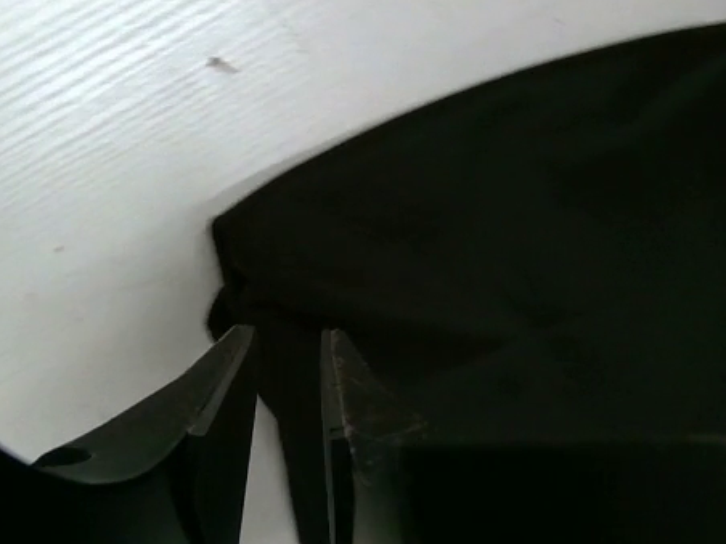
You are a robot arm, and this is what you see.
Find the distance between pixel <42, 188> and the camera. ~21.5 centimeters.
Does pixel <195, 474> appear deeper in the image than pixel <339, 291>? No.
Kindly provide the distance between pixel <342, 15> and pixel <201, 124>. ~6.5 centimeters.
